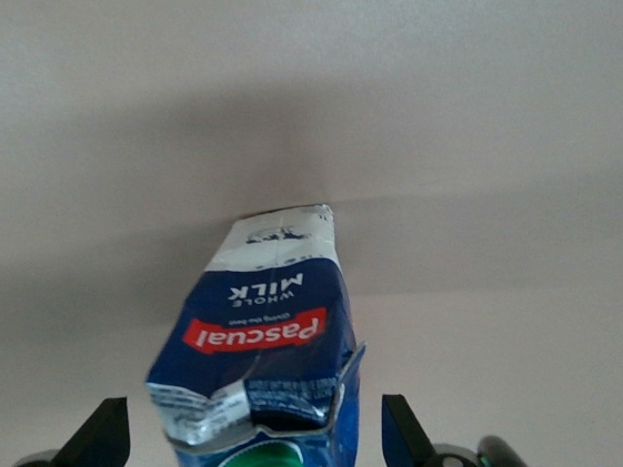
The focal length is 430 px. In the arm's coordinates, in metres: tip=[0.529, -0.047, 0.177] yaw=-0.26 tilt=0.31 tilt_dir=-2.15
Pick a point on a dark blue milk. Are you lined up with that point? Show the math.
Dark blue milk: at (260, 346)
Spot straight below the gripper: (255, 403)
Error right in the image ~ 0.002 m
Error up in the image ~ 0.024 m
Image right, in the arm's axes = (cos(yaw), sin(yaw)) = (cos(-0.26), sin(-0.26)) = (0.966, -0.257)
Image up, in the arm's axes = (-sin(yaw), cos(yaw)) = (0.257, 0.966)
Move = error right * image right + error up * image up = 0.002 * (0.966, -0.257) + 0.024 * (0.257, 0.966) = (0.008, 0.023) m
Target = tip + move = (0.529, -0.047) + (0.008, 0.023) = (0.537, -0.024) m
Length of the move = sqrt(0.008**2 + 0.023**2) = 0.024 m
Lined up (within 0.02 m)? 0.024 >= 0.02, so no
